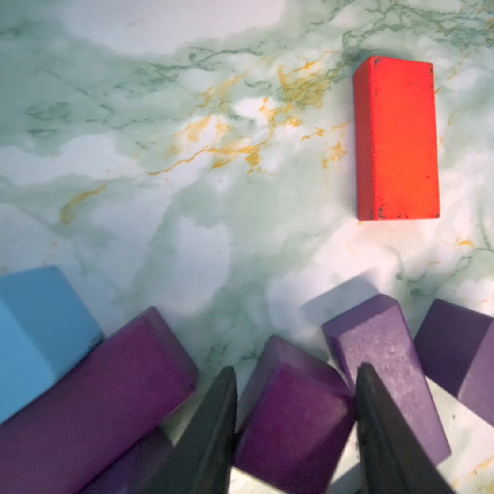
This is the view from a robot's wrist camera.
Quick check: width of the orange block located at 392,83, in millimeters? About 32 mm.
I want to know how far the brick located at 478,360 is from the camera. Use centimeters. 10.3 cm from the camera.
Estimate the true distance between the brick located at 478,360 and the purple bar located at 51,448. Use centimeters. About 13.7 cm, straight-line.
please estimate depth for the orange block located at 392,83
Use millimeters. Roughly 119 mm from the viewpoint.
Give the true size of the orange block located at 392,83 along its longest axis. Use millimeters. Around 60 mm long.
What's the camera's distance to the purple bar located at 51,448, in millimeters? Depth: 86 mm.
